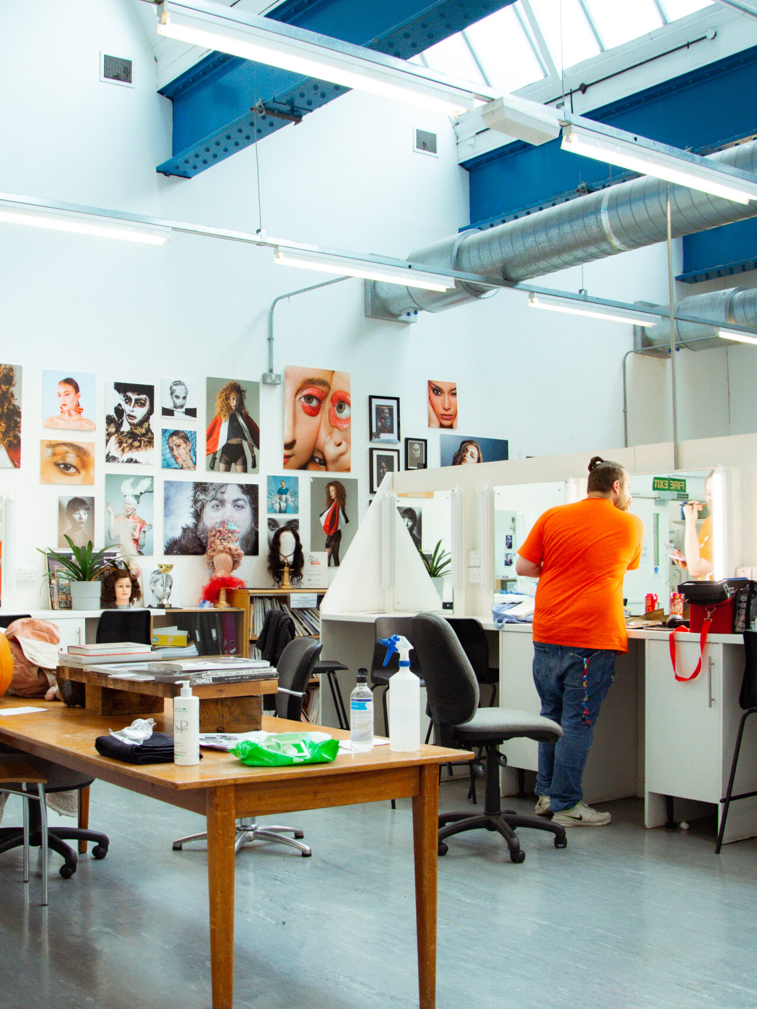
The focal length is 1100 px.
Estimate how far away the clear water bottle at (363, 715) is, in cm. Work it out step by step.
Edges: (362, 667), (361, 752)
Physical size: about 23.9 cm
Size in the image = sqrt((362 - 361)^2 + (752 - 667)^2) = 85 px
Distance from the camera = focal length * physical size / size in the image = 1100 * 23.9 / 85 = 309.3 cm
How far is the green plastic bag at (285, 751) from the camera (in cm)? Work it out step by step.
Edges: (231, 751), (339, 747)
Physical size: about 28.3 cm
Size in the image = sqrt((339 - 231)^2 + (751 - 747)^2) = 108 px
Distance from the camera = focal length * physical size / size in the image = 1100 * 28.3 / 108 = 288.2 cm
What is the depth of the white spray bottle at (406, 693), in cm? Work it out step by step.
Edges: (402, 636), (405, 752)
Physical size: about 33.7 cm
Size in the image = sqrt((405 - 402)^2 + (752 - 636)^2) = 116 px
Distance from the camera = focal length * physical size / size in the image = 1100 * 33.7 / 116 = 319.6 cm
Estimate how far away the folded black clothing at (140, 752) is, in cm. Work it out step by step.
Edges: (97, 751), (174, 747)
Physical size: about 20.5 cm
Size in the image = sqrt((174 - 97)^2 + (751 - 747)^2) = 77 px
Distance from the camera = focal length * physical size / size in the image = 1100 * 20.5 / 77 = 292.9 cm
